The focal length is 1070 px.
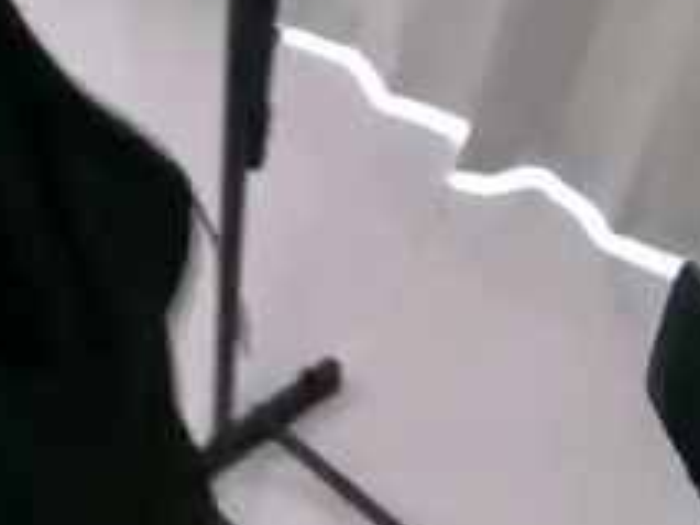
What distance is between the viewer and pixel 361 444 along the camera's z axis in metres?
1.341

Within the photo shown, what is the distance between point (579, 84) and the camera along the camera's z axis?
161.7 centimetres

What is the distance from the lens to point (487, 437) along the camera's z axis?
4.504ft

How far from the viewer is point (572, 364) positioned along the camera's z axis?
58.12 inches

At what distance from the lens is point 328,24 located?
6.185ft

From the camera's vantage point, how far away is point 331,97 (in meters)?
1.813

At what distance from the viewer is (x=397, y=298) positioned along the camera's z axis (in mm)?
1522

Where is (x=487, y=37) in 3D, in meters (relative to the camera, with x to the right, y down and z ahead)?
(0.195, -0.333, 1.662)

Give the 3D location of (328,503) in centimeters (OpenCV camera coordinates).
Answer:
(-2.9, 28.8, 126.9)

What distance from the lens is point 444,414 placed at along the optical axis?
1388mm

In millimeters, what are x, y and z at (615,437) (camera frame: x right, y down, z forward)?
(329, 223, 1402)

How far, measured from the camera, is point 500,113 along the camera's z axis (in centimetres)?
167.8
